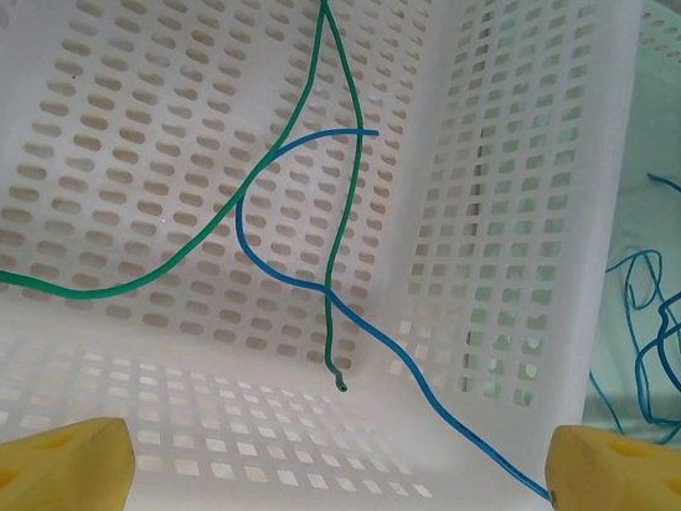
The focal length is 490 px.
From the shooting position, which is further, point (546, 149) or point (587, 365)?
point (546, 149)

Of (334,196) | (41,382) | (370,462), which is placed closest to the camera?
(41,382)

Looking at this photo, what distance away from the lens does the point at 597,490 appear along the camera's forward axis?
78mm

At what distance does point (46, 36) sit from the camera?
202 millimetres

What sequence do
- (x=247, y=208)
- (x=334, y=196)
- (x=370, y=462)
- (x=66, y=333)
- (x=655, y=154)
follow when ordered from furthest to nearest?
(x=655, y=154) > (x=334, y=196) > (x=247, y=208) > (x=66, y=333) > (x=370, y=462)

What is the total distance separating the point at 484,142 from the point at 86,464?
22.3cm

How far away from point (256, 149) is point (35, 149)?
9.4cm

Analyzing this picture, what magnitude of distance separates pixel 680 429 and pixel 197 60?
43.0 centimetres

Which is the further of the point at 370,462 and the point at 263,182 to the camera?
the point at 263,182

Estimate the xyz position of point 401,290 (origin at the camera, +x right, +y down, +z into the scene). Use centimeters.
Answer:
(3.2, 1.9, 26.1)

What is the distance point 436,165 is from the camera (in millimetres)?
268

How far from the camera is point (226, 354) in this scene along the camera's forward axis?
0.750ft

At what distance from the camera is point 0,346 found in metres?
0.170

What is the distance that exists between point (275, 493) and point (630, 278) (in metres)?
0.332

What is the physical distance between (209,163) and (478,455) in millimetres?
174

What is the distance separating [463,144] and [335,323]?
115mm

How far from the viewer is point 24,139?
0.647 feet

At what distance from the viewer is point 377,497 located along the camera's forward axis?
0.152m

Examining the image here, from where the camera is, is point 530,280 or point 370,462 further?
point 530,280

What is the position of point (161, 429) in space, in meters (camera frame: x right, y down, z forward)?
(-0.056, 0.054, 0.149)

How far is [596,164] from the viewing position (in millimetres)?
200

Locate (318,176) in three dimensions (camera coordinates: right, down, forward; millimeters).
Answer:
(-12, -41, 254)

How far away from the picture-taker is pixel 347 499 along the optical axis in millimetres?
145
